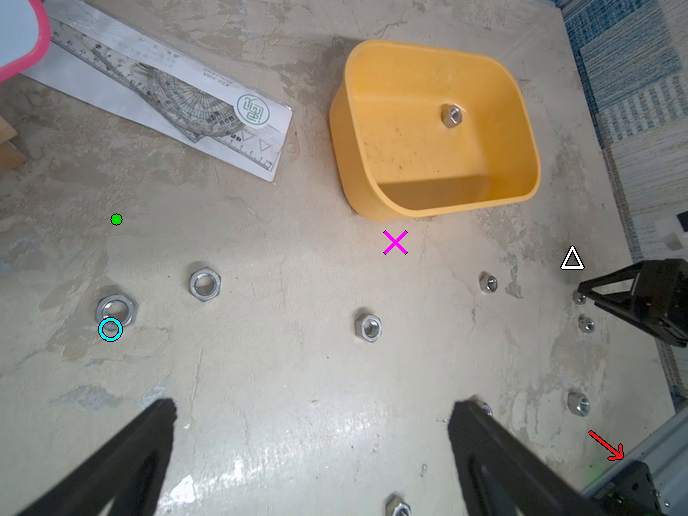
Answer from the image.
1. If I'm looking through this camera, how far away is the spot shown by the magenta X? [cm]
32.6
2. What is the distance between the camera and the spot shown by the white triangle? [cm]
47.0
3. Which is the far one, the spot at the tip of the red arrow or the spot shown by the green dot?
spot at the tip of the red arrow
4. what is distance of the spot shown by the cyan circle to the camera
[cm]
19.4
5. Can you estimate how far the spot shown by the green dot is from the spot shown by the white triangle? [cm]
58.2
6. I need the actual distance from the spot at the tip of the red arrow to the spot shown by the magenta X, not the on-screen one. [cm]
44.6
